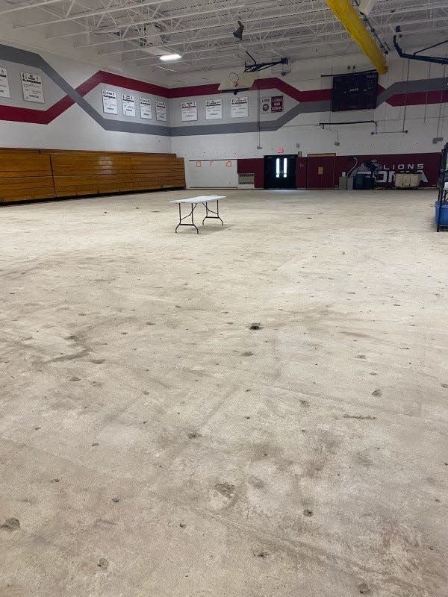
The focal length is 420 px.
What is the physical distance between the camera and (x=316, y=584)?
965 mm

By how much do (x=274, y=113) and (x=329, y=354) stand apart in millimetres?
16746

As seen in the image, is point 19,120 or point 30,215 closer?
point 30,215

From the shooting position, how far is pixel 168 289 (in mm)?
3352

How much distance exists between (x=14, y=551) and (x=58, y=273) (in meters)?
3.16

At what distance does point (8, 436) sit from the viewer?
1.52 m

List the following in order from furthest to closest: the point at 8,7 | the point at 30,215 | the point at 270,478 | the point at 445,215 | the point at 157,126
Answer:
the point at 157,126, the point at 8,7, the point at 30,215, the point at 445,215, the point at 270,478

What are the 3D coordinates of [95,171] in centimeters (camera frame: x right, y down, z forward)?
(-444, -439, 1444)

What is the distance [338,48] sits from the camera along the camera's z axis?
15.0 m

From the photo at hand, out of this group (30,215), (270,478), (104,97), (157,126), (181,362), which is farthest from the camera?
(157,126)

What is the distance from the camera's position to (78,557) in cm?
104

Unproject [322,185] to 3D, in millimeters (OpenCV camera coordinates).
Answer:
(3937, -4535, 16781)

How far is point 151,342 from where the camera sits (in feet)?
7.63

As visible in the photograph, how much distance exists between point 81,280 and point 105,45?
14.1 m

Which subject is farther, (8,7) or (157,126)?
(157,126)

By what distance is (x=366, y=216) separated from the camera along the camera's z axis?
771 cm

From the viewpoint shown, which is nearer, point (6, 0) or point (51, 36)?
point (6, 0)

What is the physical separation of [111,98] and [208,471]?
16.7m

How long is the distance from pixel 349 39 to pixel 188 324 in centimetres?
1478

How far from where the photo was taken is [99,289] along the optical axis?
3387mm

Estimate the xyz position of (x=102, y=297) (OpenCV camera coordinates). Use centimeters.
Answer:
(-92, -1, 316)

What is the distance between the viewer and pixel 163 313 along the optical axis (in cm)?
279

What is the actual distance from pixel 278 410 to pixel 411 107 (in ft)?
53.8
